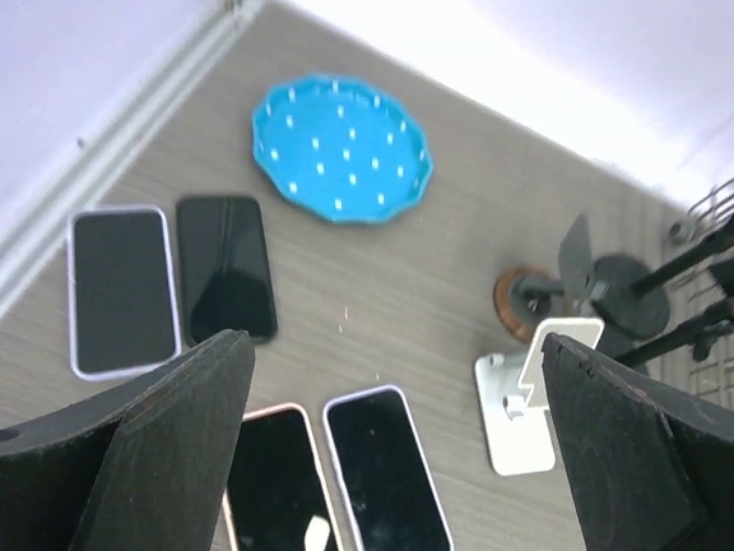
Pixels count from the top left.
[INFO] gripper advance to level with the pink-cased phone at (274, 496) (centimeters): 3.5
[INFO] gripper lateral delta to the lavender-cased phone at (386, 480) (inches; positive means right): -0.6
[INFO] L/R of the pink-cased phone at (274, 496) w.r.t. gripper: left
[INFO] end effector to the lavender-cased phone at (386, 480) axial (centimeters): 5.6
